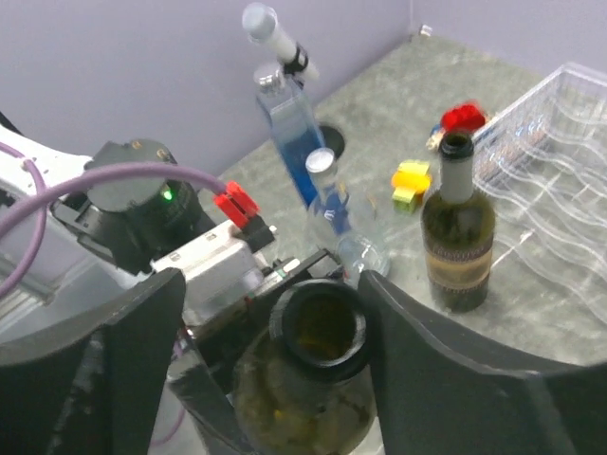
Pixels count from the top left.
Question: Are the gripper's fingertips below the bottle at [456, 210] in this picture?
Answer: yes

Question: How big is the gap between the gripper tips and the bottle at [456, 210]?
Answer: approximately 0.309 metres

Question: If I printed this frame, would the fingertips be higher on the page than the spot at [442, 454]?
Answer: yes

